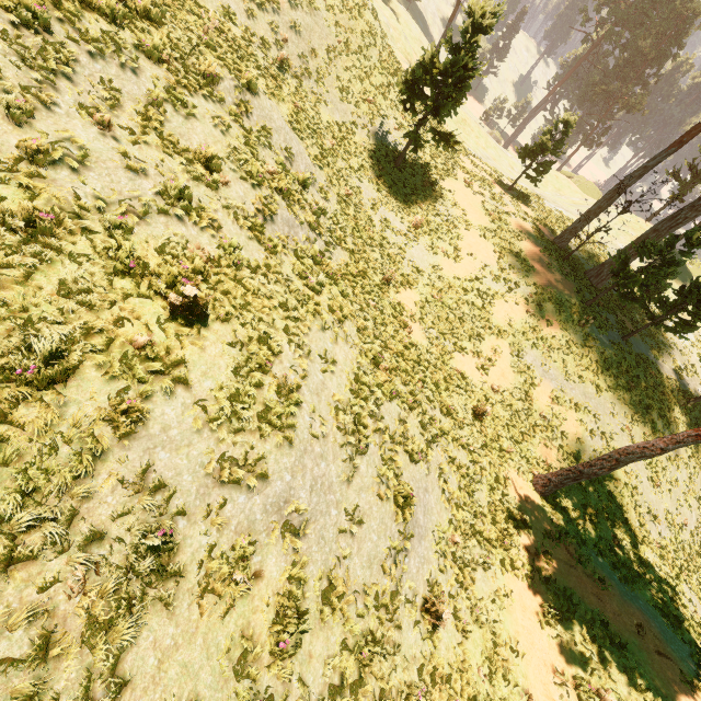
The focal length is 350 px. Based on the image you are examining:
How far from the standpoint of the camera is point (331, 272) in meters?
11.6

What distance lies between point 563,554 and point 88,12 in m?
21.4

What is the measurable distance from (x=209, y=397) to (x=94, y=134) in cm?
561

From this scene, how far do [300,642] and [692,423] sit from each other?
100 ft

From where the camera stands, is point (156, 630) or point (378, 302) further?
point (378, 302)

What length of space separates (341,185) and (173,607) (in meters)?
16.8

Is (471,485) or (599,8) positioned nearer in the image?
(471,485)

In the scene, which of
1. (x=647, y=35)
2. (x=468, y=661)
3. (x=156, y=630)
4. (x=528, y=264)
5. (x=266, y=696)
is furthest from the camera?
(x=647, y=35)

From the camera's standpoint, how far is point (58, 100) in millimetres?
6395

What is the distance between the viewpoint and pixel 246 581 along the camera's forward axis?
17.3ft

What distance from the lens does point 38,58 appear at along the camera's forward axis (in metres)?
6.42

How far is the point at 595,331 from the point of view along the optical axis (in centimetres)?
2106

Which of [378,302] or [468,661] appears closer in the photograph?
[468,661]

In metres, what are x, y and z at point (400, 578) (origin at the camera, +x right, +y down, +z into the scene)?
(1.18, 5.41, 8.30)

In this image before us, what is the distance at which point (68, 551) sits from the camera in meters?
3.80

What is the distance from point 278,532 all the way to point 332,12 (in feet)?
87.5

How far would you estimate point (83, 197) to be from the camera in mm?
6004

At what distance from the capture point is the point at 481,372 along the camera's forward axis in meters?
17.1

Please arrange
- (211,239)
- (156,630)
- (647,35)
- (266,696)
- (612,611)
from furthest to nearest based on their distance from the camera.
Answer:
(647,35), (612,611), (211,239), (266,696), (156,630)

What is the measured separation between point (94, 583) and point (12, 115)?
6.89m

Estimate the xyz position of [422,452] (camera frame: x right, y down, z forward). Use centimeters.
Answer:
(210, 300, 1028)

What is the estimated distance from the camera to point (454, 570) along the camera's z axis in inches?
400

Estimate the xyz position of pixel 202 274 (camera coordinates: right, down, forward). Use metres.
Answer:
(-2.93, -1.50, 6.93)
